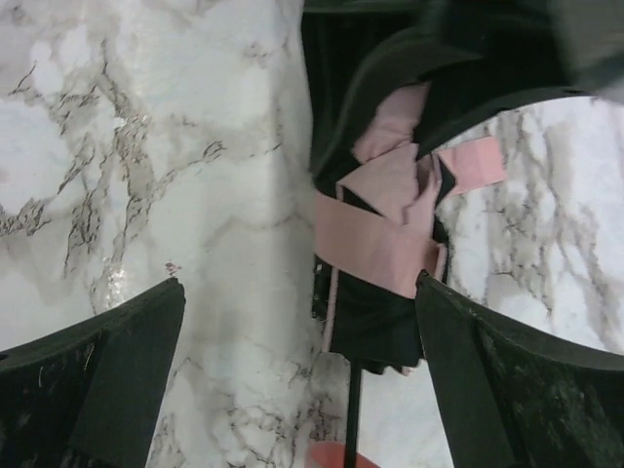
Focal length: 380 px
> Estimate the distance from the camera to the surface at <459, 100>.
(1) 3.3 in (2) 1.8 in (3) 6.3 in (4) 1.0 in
3
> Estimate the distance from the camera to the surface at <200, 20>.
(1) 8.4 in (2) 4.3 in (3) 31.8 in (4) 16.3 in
1
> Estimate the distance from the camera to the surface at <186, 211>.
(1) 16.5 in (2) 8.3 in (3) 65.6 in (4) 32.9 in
2
